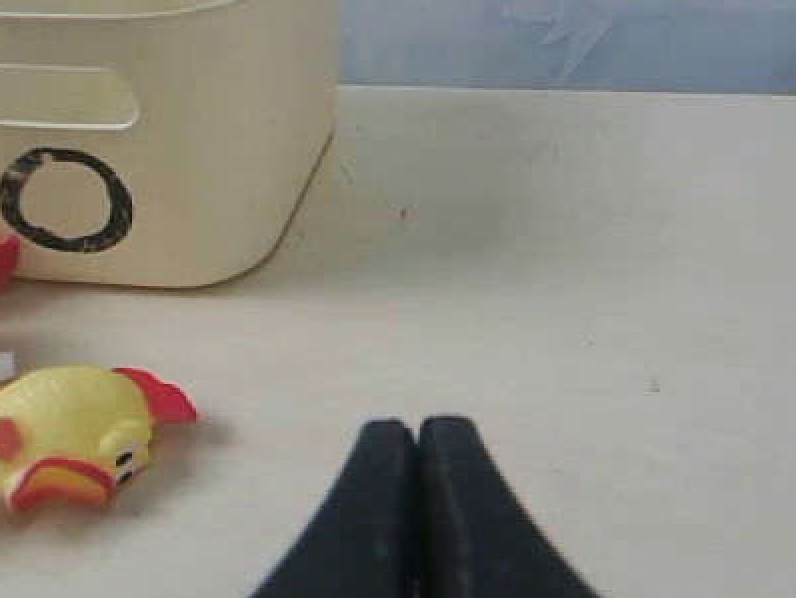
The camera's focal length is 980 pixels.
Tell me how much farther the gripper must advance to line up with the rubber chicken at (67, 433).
0.203 m
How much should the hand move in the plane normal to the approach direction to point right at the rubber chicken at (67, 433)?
0.121 m to the left, then 0.119 m down
